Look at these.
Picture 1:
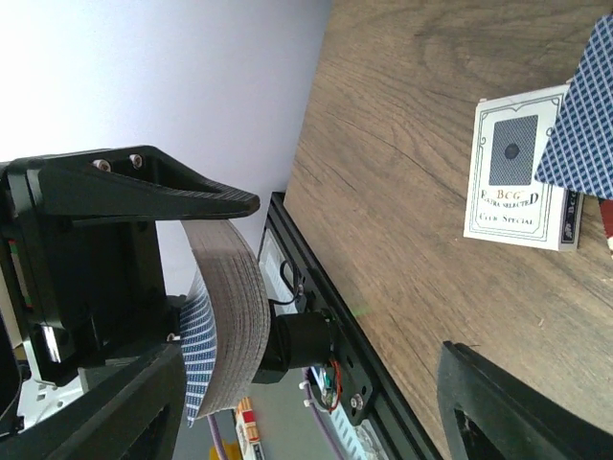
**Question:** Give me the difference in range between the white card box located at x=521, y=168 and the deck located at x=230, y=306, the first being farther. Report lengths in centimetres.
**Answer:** 10.7

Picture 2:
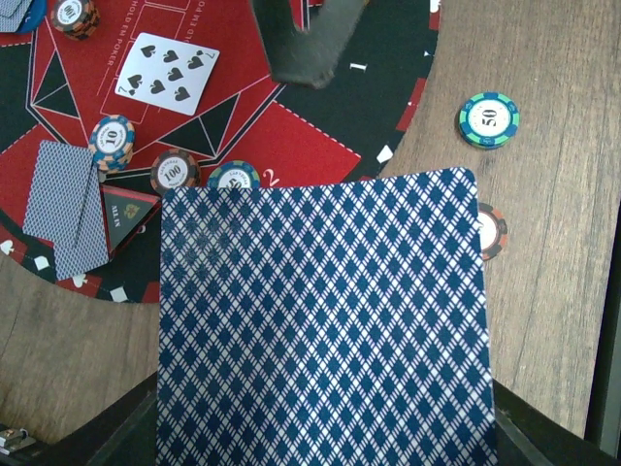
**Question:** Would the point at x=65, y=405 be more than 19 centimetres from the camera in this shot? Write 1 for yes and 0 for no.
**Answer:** 1

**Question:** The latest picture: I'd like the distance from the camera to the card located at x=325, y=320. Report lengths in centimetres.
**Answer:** 6.9

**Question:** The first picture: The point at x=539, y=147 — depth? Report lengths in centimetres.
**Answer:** 20.8

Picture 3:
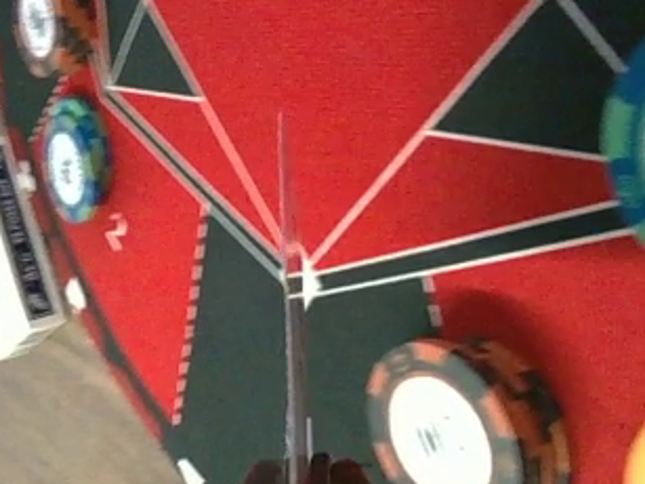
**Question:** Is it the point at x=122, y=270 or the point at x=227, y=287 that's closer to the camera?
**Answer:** point at x=227, y=287

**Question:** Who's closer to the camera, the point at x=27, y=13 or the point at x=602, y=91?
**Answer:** point at x=602, y=91

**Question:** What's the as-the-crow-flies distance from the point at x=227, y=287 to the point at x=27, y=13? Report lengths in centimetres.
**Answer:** 12.6

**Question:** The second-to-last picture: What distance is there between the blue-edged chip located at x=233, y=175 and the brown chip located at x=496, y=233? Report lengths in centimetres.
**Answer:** 19.4

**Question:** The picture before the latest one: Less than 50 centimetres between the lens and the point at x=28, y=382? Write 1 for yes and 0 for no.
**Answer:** 1

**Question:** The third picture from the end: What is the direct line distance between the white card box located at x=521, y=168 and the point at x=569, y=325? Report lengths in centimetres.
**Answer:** 9.4

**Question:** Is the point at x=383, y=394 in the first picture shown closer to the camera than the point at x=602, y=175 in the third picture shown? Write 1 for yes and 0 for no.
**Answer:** 0

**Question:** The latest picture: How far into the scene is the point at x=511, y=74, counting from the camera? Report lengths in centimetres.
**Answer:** 14.9

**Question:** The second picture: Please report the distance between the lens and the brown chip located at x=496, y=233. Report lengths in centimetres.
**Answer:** 25.3

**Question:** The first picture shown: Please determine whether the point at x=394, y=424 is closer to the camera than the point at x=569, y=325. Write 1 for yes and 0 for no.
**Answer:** 0

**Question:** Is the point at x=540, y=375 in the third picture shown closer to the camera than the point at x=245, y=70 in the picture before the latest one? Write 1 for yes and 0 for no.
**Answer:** 1

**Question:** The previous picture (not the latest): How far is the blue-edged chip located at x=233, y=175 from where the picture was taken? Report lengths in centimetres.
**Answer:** 29.3

